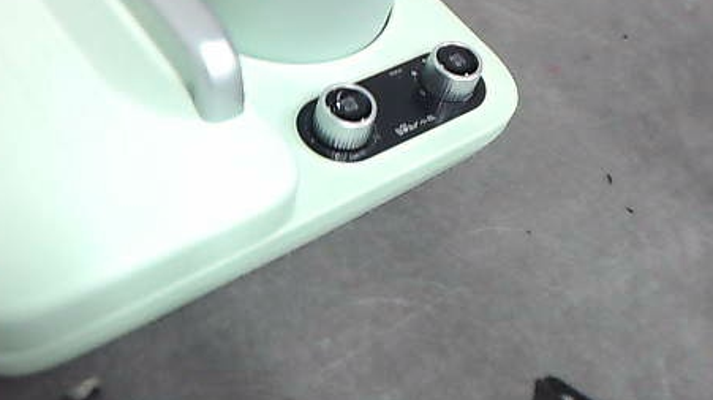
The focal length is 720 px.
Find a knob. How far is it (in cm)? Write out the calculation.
Location: (345, 113)
Opposite edges: (338, 149), (351, 84)
Size in pixels = sqrt((351 - 338)^2 + (149 - 84)^2) = 66 px
True size ≈ 3.8 cm
Depth = focal length * true size / size in pixels = 720 * 3.8 / 66 = 41.5 cm
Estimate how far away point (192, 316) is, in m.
0.388
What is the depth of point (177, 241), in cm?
30.9
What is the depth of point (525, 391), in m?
0.403
